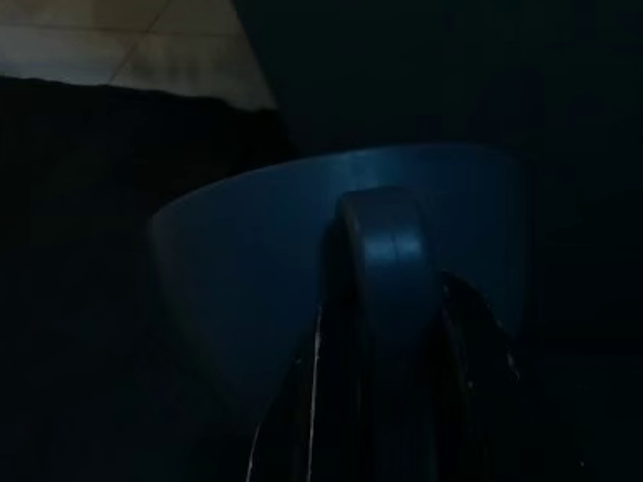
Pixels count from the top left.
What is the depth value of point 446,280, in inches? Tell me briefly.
I'd estimate 4.0 inches.

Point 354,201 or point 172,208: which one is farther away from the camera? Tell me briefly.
Point 172,208 is the more distant one.

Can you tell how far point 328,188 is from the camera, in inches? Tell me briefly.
I'd estimate 4.3 inches.

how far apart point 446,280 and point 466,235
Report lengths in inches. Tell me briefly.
roughly 1.0 inches

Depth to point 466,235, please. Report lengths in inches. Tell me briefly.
Looks like 4.9 inches.

